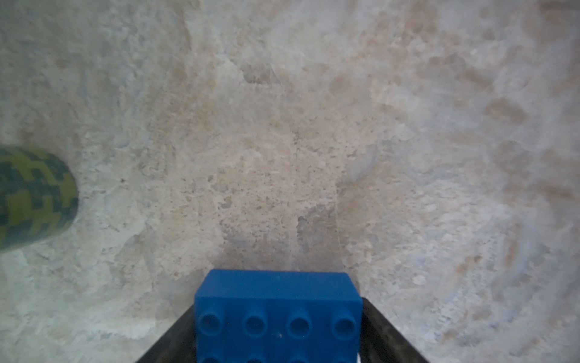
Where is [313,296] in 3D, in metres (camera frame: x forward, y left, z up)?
(0.075, -0.012, -0.037)

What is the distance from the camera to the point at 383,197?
0.09 metres

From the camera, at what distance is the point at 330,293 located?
0.08 meters

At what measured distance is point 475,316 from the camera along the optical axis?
91 millimetres

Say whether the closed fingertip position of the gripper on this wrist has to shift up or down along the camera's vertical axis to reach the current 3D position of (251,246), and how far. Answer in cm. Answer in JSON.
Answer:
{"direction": "up", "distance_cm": 2.7}

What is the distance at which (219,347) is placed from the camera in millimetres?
73

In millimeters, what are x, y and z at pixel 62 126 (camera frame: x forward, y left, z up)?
(86, 92, 25)

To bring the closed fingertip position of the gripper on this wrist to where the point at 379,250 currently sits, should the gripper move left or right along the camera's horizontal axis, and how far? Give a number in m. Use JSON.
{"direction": "right", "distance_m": 0.043}

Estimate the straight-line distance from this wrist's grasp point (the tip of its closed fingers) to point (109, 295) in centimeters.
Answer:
8.2

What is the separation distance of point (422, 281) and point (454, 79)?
0.08 metres

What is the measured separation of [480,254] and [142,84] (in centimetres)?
15.7

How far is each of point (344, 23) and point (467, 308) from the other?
4.93 inches

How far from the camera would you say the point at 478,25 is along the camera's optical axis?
7.5cm

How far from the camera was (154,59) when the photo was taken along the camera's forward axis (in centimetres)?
8.1

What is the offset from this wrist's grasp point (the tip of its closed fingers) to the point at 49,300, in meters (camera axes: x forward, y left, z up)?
(0.002, 0.112, 0.001)

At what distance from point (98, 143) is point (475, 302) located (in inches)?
6.98

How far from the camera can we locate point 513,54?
0.08 metres

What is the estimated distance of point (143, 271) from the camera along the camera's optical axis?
0.09 meters

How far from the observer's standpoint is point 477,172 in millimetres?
83

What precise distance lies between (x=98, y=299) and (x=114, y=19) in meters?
0.12

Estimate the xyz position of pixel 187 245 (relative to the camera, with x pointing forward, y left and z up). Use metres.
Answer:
(0.091, 0.042, -0.023)
